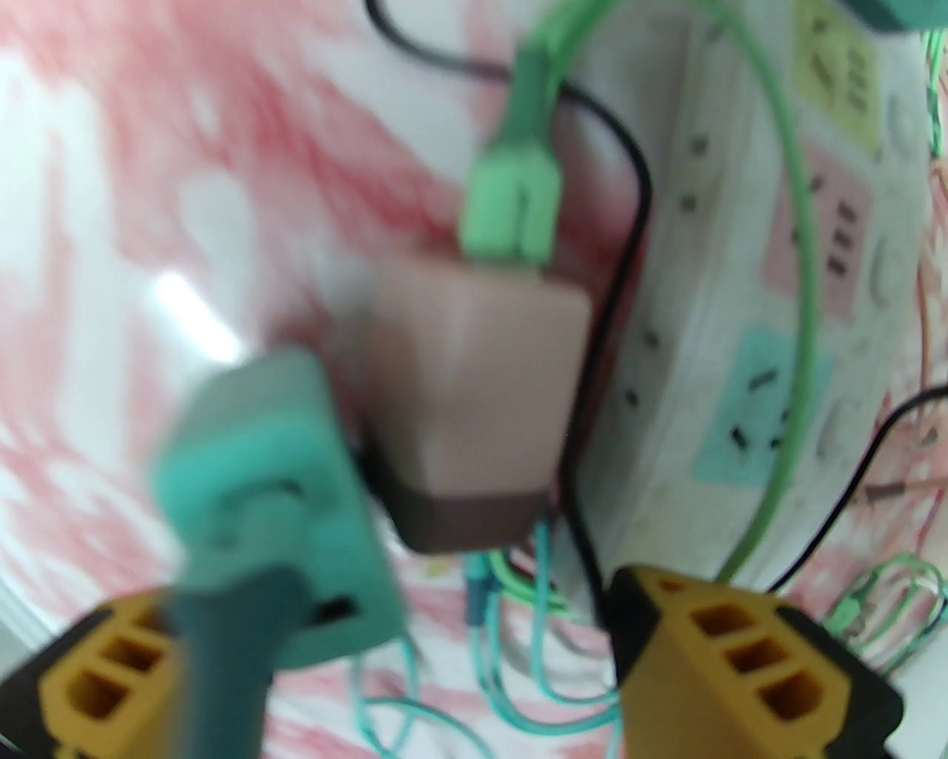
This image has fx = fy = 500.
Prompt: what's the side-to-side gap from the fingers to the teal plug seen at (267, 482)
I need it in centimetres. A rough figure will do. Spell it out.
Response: two centimetres to the left

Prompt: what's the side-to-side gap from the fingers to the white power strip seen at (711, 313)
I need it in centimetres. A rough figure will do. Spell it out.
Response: five centimetres to the right

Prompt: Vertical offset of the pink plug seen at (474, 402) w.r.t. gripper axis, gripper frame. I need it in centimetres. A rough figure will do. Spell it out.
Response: five centimetres up

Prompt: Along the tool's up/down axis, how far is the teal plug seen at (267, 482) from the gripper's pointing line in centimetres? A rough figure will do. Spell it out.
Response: five centimetres up

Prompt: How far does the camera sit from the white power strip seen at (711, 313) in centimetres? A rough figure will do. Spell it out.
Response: eight centimetres

